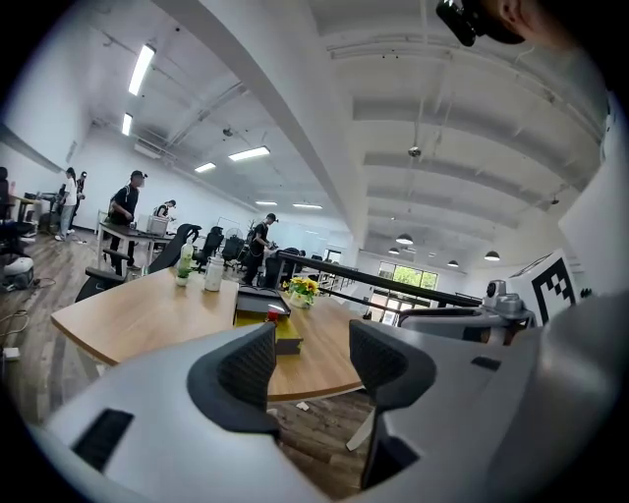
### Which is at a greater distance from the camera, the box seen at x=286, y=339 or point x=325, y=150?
point x=325, y=150

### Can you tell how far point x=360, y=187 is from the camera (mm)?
3685 millimetres

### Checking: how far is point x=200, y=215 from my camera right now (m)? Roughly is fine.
4.27 metres

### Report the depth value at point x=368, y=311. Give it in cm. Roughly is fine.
700 centimetres

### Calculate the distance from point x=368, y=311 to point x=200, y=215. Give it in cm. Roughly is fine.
836 centimetres

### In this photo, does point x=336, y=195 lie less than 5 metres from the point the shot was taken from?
yes

